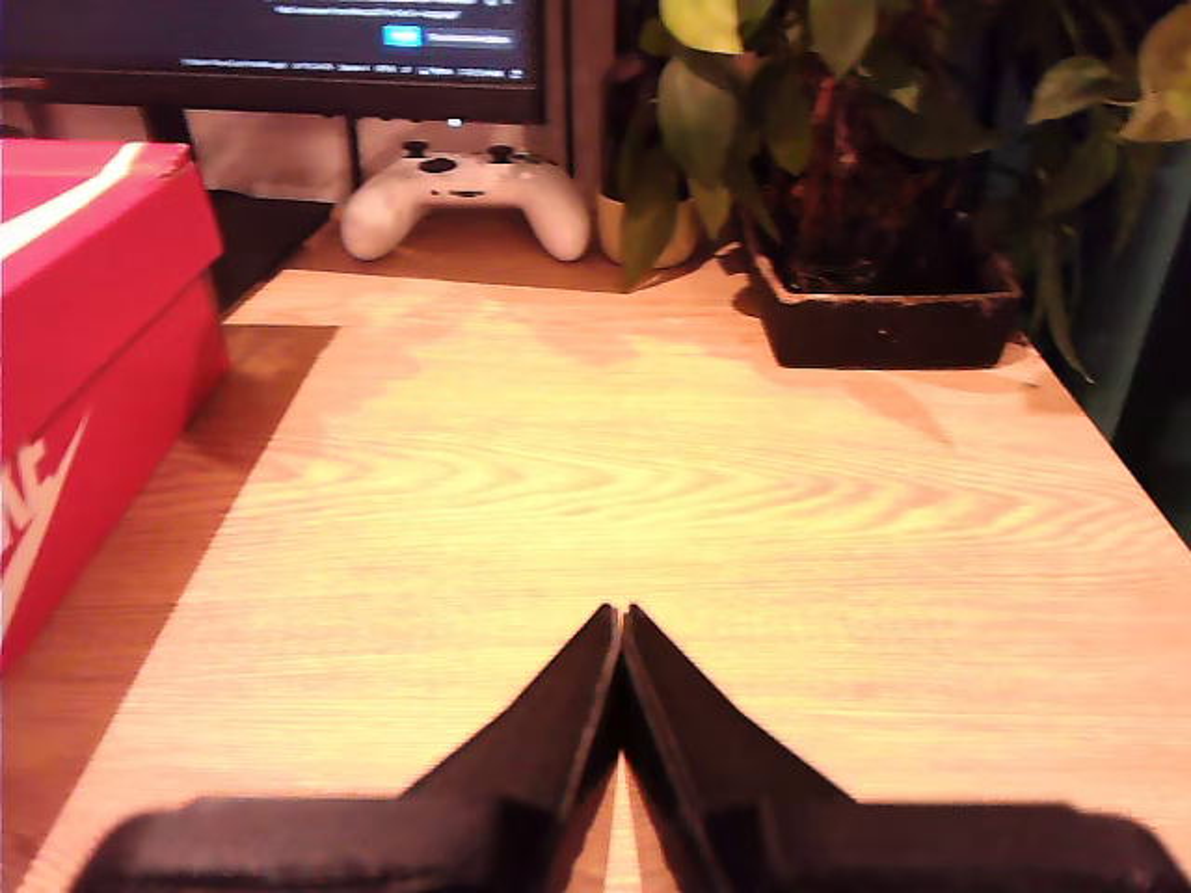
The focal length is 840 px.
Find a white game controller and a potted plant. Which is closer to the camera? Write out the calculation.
White game controller: at (507, 177), depth: about 54.8 cm
Potted plant: at (862, 134), depth: about 43.8 cm
Comparison: 43.8 < 54.8
Closer: potted plant
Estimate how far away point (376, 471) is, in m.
0.371
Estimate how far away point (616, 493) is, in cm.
35.8
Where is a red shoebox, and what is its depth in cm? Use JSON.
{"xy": [114, 354], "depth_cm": 32.6}
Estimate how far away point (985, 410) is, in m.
0.412
